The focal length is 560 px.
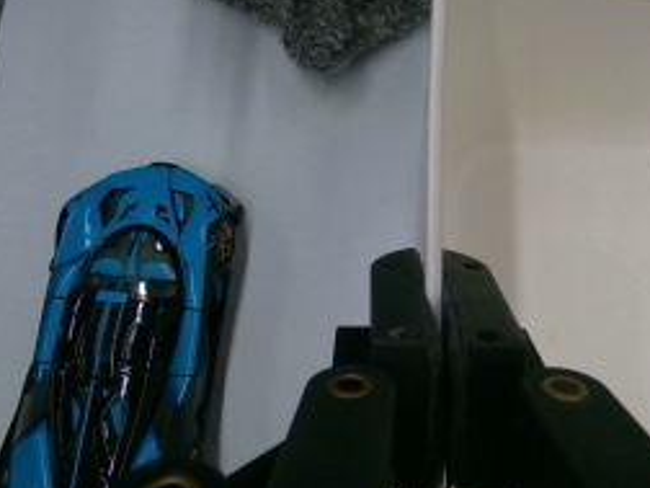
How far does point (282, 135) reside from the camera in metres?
0.261

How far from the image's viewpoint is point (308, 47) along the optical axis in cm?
23.3

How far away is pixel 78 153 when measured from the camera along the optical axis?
26.7 cm

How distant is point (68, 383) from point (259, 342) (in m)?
0.071

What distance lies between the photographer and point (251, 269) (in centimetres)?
24.4

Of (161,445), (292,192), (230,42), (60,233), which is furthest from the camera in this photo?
(230,42)

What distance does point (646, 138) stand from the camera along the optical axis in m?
0.230

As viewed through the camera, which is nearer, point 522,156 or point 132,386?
point 132,386

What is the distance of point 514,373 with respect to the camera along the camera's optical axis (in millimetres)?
72

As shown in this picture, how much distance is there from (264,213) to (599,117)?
148 mm

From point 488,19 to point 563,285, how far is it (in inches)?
4.10

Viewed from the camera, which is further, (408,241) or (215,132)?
(215,132)

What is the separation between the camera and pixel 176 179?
240 millimetres

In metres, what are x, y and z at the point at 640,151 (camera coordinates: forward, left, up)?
(0.232, -0.137, 0.040)

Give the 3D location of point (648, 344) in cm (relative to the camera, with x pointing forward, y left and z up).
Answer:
(20.9, -12.7, -3.9)

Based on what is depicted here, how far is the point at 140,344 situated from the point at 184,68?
0.449ft

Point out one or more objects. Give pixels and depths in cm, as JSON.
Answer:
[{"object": "thin wall", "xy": [597, 267], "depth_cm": 21.7}]

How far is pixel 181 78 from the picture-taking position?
0.898ft
